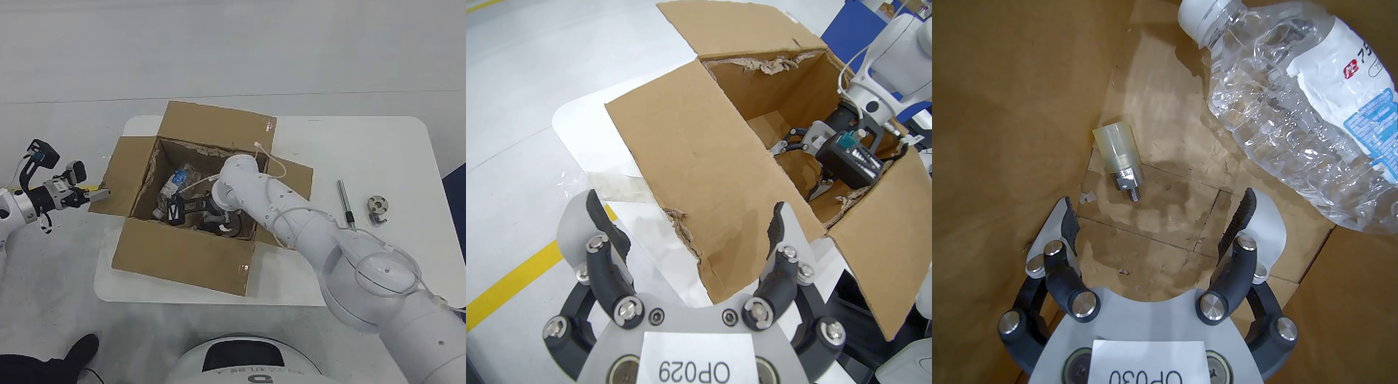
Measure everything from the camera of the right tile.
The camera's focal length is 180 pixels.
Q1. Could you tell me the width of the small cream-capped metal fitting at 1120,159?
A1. 2.5 centimetres

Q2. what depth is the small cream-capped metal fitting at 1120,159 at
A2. 12.2 centimetres

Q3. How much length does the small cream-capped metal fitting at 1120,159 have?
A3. 5.9 centimetres

